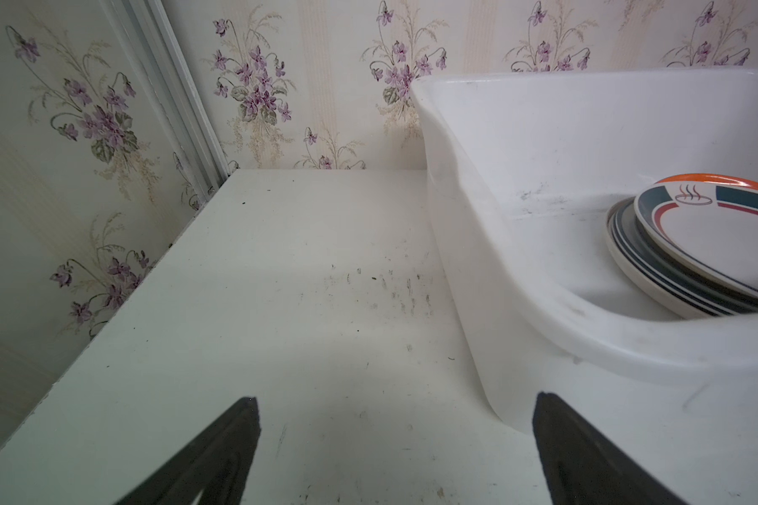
The white teal-rimmed plate near (728,225) sits on which side of the fingers, left or right?
=> right
How far does the hand have to reach forward to get level with the white teal-rimmed plate near (728,225) in m? A rough figure will do. Digits only.
=> 0.19
